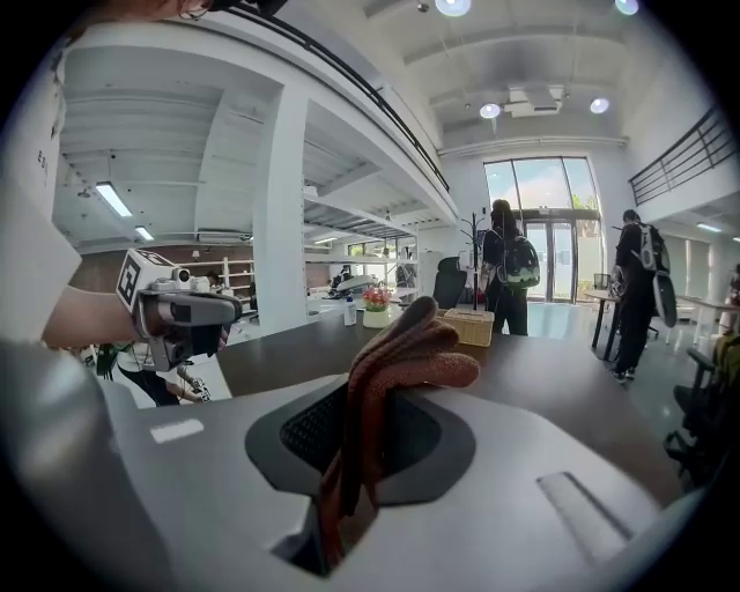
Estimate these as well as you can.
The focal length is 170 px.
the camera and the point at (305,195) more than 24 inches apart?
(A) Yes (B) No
(A)
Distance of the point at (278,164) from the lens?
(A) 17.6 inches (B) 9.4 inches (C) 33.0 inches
(C)
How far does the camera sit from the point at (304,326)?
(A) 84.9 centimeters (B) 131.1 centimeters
(A)
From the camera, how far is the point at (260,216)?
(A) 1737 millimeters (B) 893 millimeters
(B)
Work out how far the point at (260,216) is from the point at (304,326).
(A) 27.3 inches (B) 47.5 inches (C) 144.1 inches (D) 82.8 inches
(A)
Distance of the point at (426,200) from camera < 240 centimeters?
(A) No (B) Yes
(A)
